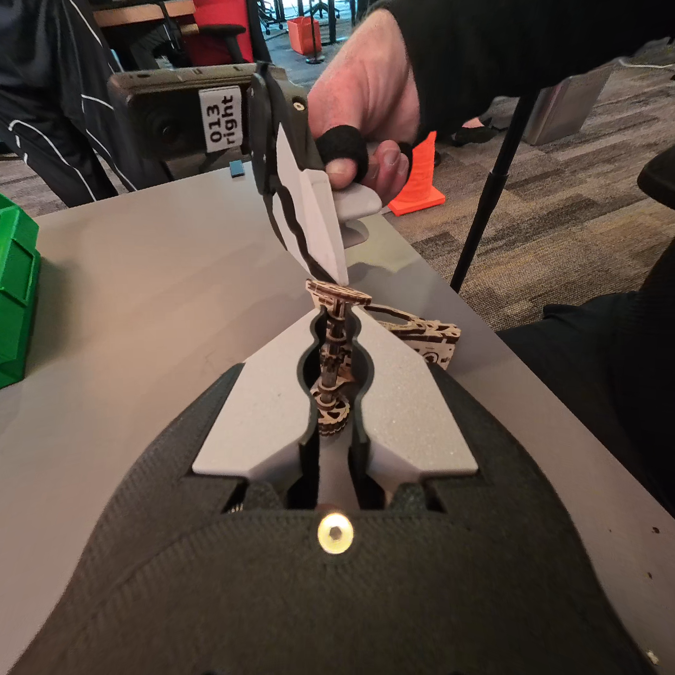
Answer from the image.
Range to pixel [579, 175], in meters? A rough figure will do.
Depth: 1.6 m.
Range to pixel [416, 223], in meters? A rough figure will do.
Depth: 1.4 m.
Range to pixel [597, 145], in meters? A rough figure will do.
Depth: 1.8 m.
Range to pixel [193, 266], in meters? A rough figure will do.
Depth: 0.3 m.
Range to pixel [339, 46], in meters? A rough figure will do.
Depth: 3.6 m.
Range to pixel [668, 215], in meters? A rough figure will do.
Depth: 1.3 m.
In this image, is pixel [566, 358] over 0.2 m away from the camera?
yes
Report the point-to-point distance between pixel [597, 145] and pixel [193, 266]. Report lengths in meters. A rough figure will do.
Roughly 2.6 m.
